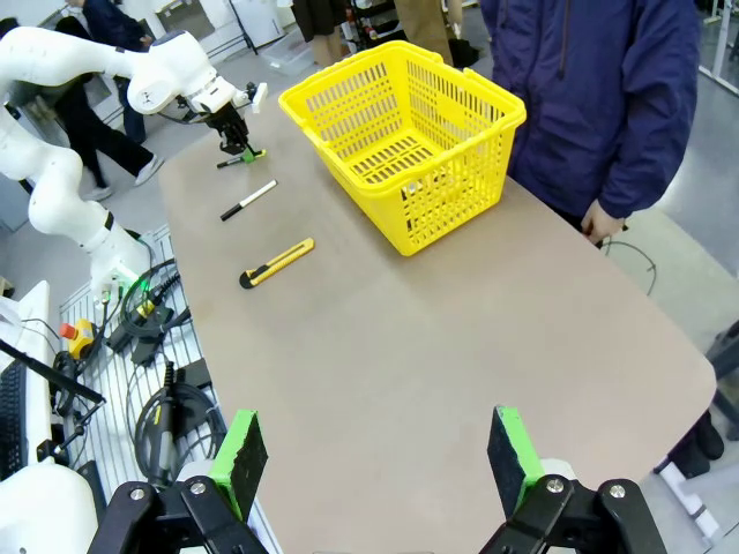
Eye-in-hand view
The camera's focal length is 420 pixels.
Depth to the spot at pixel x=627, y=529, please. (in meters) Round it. 0.07 m from the camera.
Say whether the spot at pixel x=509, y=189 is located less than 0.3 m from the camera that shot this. No
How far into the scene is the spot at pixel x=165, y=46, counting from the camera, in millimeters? 633 mm.
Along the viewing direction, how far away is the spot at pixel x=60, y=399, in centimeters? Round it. The depth is 84 cm.
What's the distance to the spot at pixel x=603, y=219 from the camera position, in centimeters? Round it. The depth is 74 cm.
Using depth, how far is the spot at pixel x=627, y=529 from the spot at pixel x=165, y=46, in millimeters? ~879 mm
